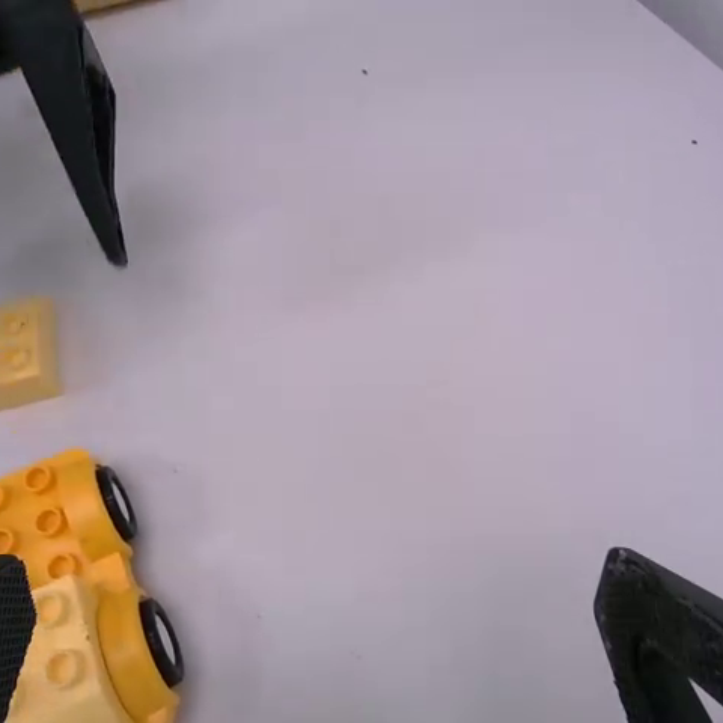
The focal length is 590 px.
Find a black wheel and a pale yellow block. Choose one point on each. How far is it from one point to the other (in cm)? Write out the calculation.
Black wheel: pixel (157, 625), depth ≈ 18.2 cm
Pale yellow block: pixel (6, 369), depth ≈ 22.2 cm
Offset across the image ≈ 10.4 cm
Depth offset = 22.2 − 18.2 = 4.0 cm
Total distance = √(offset across the image² + depth offset²) = √(10.4² + 4.0²) = 11.1 cm
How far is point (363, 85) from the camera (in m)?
0.325
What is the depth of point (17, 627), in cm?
9.1
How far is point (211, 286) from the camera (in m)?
0.261
